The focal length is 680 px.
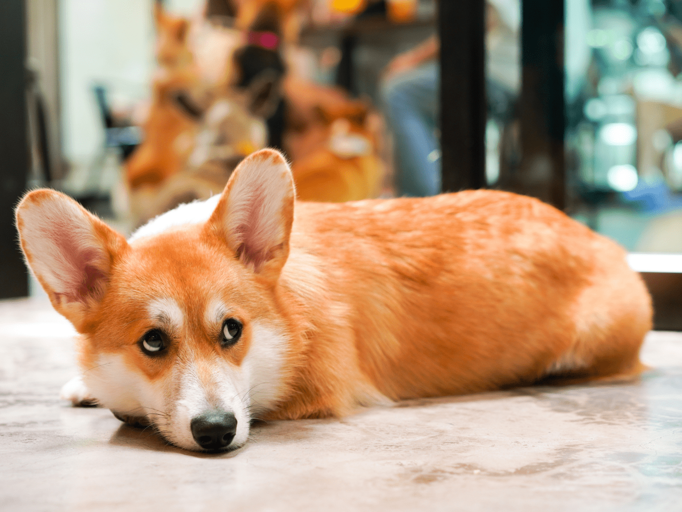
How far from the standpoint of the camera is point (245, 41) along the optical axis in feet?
14.8

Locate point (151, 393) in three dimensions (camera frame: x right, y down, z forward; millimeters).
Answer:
(-412, 298, 1477)

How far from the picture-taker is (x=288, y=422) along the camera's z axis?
1686 millimetres

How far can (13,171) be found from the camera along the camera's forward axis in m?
4.03

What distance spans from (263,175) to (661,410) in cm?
117

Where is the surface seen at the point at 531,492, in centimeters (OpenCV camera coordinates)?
(33, 41, 118)

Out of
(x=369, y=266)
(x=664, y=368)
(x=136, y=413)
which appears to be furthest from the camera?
(x=664, y=368)

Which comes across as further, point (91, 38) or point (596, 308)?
point (91, 38)

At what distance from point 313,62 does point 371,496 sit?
5586mm

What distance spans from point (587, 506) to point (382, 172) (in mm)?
4093

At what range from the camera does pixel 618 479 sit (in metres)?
1.25

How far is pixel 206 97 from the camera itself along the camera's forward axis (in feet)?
15.3

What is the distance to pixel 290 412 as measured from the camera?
1702 mm

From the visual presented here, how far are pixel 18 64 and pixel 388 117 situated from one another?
2492 millimetres

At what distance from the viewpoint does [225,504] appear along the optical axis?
3.71 feet

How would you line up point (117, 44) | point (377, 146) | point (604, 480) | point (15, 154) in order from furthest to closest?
point (117, 44) → point (377, 146) → point (15, 154) → point (604, 480)

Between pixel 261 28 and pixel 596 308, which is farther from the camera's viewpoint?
pixel 261 28

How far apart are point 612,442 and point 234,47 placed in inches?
148

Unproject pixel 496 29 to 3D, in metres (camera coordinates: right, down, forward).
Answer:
(0.75, -1.09, 3.29)

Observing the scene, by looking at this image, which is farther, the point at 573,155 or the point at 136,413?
the point at 573,155

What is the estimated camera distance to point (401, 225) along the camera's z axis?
2.02m

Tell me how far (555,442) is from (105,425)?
1.06 m

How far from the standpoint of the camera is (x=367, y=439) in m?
1.53
